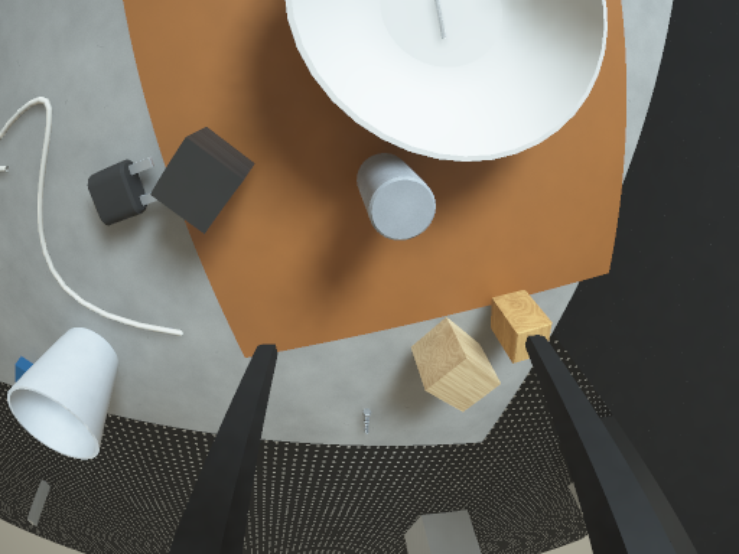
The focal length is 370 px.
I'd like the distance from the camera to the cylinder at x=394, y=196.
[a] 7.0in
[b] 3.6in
a
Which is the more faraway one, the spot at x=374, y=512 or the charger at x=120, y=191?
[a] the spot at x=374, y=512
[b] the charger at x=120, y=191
a
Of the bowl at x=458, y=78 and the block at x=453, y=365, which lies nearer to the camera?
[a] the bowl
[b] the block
a
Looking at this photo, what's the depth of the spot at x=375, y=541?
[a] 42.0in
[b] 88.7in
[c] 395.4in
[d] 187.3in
b
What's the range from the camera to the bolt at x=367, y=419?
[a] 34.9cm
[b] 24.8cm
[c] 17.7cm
a
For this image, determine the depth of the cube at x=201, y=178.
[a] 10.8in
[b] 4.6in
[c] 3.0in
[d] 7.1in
d
